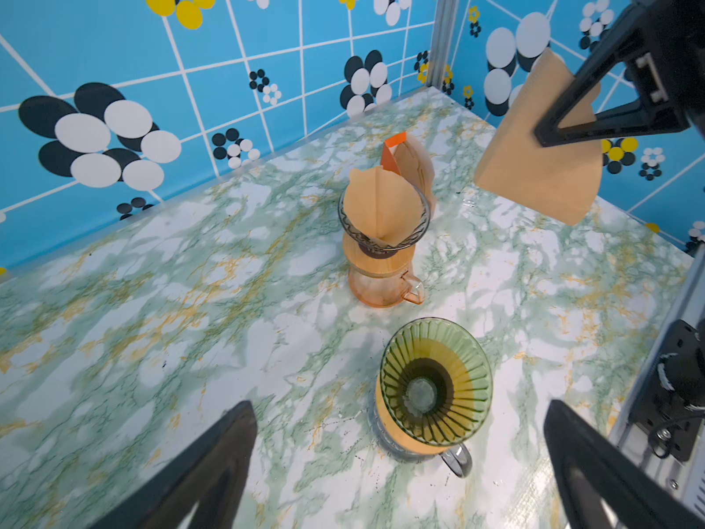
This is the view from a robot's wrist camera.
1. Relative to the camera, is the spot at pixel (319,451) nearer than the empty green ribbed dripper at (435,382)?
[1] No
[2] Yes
1
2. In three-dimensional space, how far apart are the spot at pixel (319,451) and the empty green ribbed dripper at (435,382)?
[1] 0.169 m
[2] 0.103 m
1
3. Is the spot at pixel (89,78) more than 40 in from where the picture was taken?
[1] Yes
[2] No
2
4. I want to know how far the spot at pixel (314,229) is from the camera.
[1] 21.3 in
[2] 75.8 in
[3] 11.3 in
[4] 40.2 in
1
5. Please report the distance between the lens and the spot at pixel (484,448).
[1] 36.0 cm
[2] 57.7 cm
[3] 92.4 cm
1
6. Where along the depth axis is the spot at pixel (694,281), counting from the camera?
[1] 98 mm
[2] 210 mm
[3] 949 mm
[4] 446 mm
4
